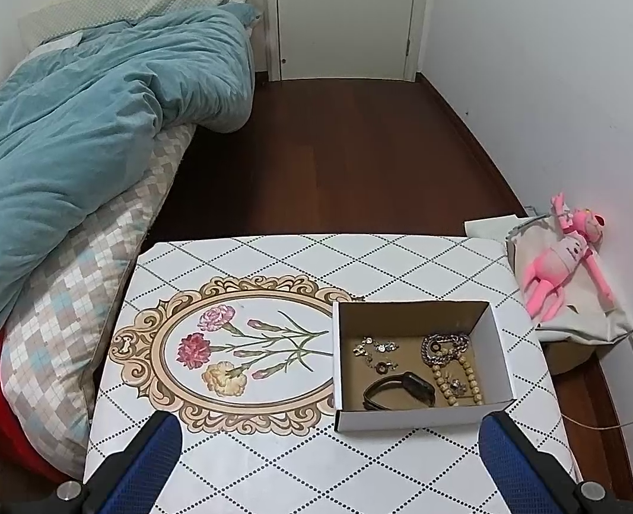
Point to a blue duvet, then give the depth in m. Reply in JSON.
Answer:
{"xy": [29, 172], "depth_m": 0.414}

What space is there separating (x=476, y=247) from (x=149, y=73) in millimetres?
690

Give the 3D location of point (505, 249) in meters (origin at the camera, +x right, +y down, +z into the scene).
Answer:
(0.304, -0.020, 0.532)

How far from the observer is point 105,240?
51.7 cm

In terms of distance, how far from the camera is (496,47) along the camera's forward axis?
1160mm

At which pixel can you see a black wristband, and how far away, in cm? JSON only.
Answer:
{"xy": [400, 389], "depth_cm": 37.3}

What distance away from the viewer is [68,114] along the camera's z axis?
1.692 feet

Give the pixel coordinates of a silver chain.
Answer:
[444, 347]

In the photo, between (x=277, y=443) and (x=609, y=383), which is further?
(x=609, y=383)

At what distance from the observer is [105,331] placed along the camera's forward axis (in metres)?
0.46

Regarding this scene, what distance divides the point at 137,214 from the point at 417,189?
104.6 centimetres

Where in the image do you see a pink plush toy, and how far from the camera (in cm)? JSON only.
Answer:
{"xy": [563, 267], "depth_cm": 76.6}

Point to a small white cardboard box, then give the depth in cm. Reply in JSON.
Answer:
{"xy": [409, 418], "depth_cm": 31.3}

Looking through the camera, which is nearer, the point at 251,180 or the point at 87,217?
the point at 87,217

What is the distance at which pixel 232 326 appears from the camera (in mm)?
433

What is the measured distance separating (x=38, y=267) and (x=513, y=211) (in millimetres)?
1429

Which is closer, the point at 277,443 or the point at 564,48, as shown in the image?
the point at 277,443

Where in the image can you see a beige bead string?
(462,379)

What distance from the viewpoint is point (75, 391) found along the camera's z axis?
37.8 centimetres

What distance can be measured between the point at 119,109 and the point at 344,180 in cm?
95.4

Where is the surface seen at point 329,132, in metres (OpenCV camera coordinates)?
(0.057, -0.585, 1.634)

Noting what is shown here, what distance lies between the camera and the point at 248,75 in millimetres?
1324

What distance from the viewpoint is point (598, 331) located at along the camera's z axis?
0.67 m
